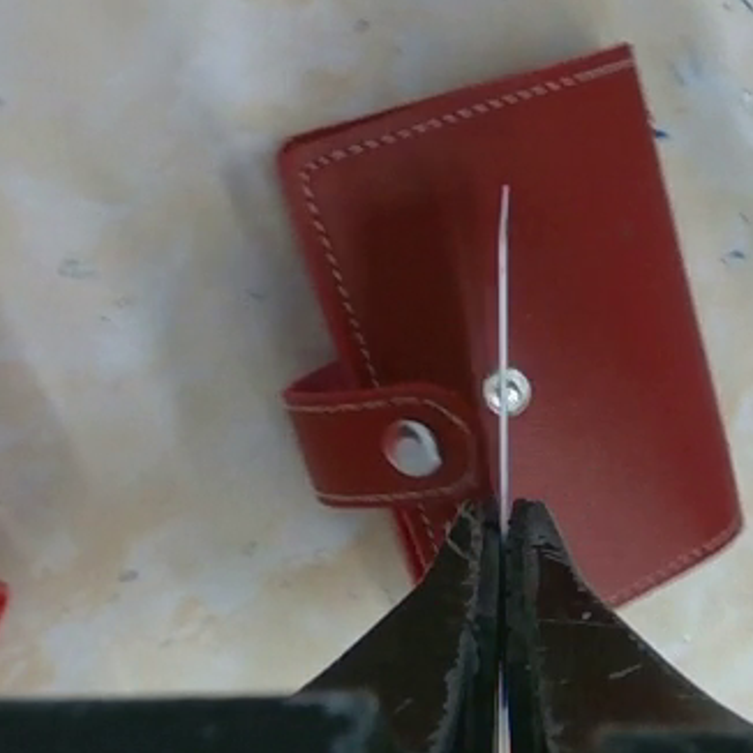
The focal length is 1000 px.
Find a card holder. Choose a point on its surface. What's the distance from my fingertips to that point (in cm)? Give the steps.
Where the fingertips would meet: at (506, 527), depth ≈ 14.9 cm
Card holder: at (622, 306), depth ≈ 19.5 cm
Forward = object depth − fingertip depth = 19.5 − 14.9 = 4.6 cm
Right of the fingertips ≈ 2.3 cm
Down from the fingertips ≈ -3.7 cm
Distance = √(forward² + right² + down²) = √(4.6² + 2.3² + (-3.7)²) = 6.3 cm
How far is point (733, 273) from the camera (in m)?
0.23
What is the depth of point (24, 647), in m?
0.17
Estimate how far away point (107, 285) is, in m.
0.17
